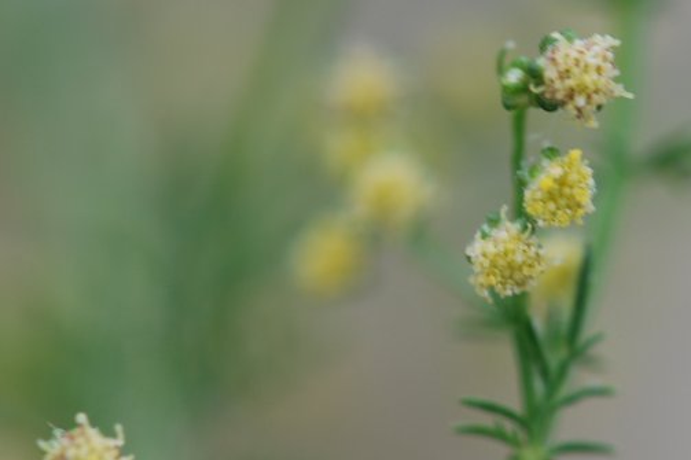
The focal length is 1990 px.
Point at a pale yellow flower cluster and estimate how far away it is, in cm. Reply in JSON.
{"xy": [363, 179], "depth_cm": 8.8}
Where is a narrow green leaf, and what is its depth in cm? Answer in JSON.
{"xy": [580, 300], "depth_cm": 7.4}
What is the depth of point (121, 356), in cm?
11.3
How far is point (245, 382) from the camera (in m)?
0.114
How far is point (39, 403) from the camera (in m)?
0.111
